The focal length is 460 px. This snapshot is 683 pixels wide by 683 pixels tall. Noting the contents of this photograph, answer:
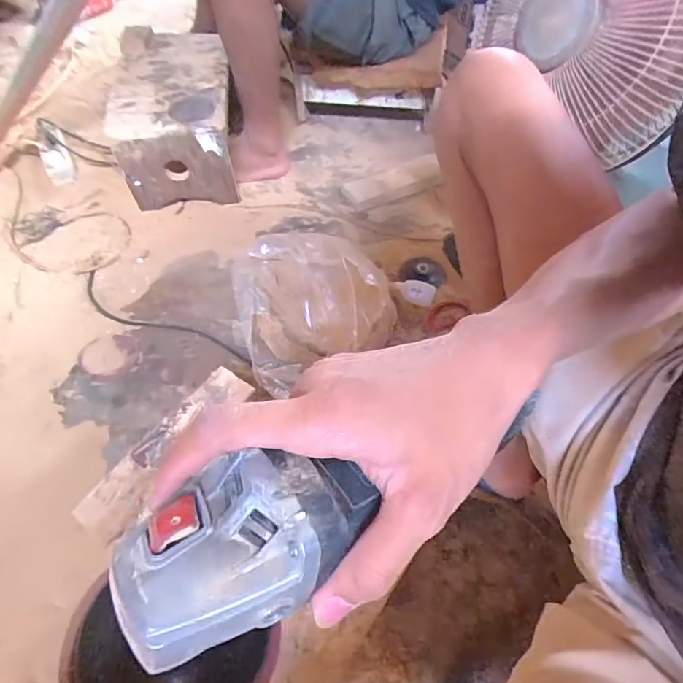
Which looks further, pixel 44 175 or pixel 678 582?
pixel 44 175

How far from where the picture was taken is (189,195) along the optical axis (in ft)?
3.325

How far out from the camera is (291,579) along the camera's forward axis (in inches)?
7.03

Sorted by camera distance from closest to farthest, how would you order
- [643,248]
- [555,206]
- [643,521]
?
[643,248] → [643,521] → [555,206]

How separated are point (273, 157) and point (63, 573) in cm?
89.3

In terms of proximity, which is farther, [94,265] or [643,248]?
[94,265]

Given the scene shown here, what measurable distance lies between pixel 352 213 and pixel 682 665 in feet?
2.919

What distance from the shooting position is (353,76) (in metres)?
1.050

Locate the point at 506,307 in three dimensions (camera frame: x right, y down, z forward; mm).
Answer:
(91, -19, 255)

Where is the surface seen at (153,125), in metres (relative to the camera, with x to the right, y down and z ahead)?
(-0.364, -0.419, 0.891)

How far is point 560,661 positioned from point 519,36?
26.06 inches

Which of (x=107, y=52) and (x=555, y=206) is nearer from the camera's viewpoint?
(x=555, y=206)

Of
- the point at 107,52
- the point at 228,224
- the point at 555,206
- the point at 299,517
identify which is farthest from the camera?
the point at 107,52

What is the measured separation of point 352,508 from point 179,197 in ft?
3.149

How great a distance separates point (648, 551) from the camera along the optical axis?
0.328 metres

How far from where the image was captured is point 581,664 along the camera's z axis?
12.33 inches

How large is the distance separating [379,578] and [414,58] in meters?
1.077

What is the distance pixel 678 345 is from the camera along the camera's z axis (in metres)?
0.416

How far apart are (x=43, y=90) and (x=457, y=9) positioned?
3.862ft

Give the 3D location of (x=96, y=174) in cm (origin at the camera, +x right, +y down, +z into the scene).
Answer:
(-57.2, -38.9, 107.5)

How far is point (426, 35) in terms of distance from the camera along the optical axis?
3.192ft

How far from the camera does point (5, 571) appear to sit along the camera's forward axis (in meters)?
0.608

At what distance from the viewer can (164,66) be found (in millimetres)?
994
